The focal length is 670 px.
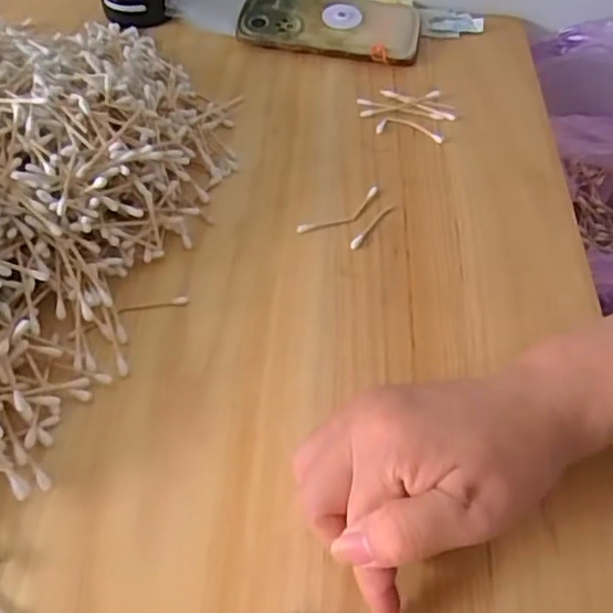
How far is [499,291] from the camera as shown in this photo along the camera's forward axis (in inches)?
16.77

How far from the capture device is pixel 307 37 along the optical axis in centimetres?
57.5

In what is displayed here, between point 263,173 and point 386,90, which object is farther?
point 386,90

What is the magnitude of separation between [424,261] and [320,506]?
196 millimetres

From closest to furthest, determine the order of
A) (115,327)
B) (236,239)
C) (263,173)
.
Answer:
(115,327)
(236,239)
(263,173)

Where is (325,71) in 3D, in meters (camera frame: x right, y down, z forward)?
(0.017, -0.212, 0.577)

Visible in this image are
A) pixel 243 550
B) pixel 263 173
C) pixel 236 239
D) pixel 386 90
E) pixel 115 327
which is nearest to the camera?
pixel 243 550

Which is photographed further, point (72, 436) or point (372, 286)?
point (372, 286)

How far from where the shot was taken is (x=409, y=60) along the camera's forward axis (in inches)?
22.66

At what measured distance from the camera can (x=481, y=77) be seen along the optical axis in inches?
22.25

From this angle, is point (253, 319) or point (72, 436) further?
point (253, 319)

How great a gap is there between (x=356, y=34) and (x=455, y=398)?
0.413 metres

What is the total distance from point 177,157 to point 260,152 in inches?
3.33

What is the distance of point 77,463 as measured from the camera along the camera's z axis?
0.353 meters

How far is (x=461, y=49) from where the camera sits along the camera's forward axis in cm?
59.8

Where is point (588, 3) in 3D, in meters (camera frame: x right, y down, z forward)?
(0.293, -0.314, 0.646)

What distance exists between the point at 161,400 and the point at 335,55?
0.360 meters

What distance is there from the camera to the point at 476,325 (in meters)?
0.410

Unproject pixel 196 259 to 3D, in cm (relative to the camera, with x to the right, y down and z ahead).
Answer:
(-7.1, -3.2, 43.4)

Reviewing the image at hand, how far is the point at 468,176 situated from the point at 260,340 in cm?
21.1

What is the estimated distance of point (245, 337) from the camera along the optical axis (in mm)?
399

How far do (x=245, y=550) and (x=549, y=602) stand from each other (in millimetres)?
139

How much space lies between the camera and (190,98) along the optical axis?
0.529 m
